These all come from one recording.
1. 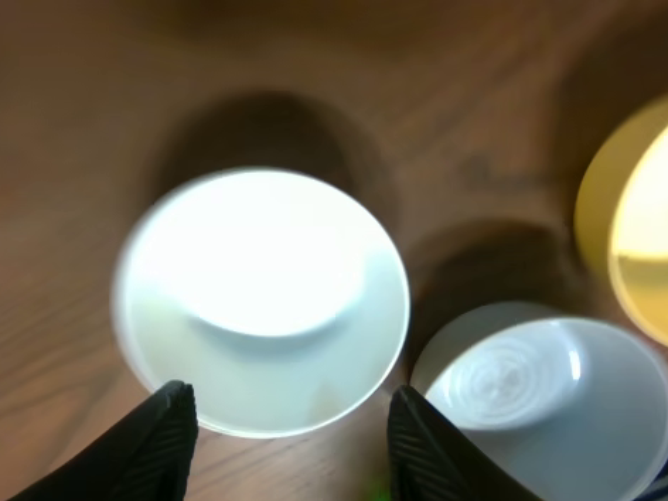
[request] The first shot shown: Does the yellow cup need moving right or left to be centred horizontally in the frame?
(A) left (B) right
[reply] (A) left
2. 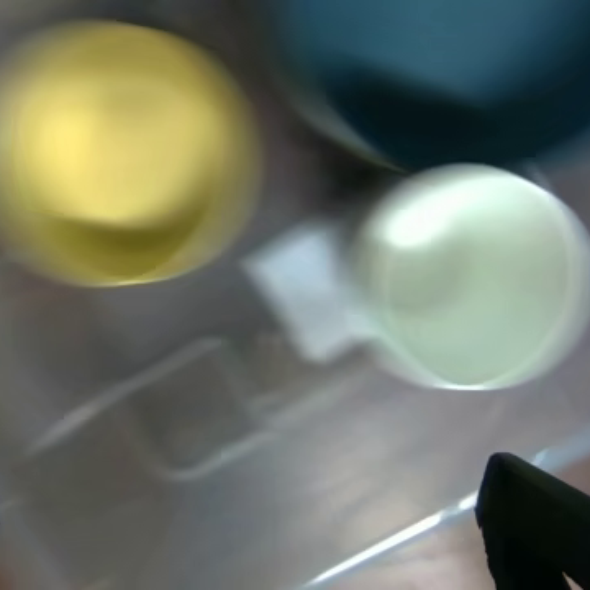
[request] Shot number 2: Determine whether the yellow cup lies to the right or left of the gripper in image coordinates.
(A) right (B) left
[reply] (B) left
